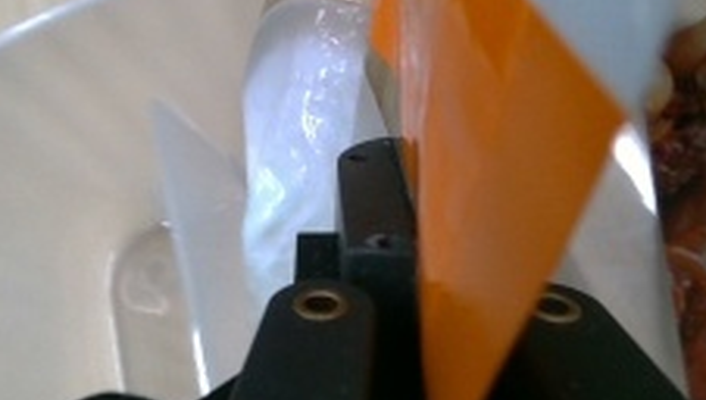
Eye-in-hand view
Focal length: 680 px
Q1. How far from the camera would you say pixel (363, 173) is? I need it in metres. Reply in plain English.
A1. Looks like 0.10 meters.

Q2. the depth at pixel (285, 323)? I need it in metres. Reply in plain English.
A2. Close to 0.07 meters.

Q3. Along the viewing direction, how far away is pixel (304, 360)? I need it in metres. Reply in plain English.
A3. Looks like 0.06 meters.

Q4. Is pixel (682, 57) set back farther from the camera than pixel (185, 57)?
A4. yes

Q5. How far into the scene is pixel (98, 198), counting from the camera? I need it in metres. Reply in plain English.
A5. That's 0.21 meters.

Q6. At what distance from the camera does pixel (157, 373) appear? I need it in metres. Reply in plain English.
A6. Maybe 0.21 meters.

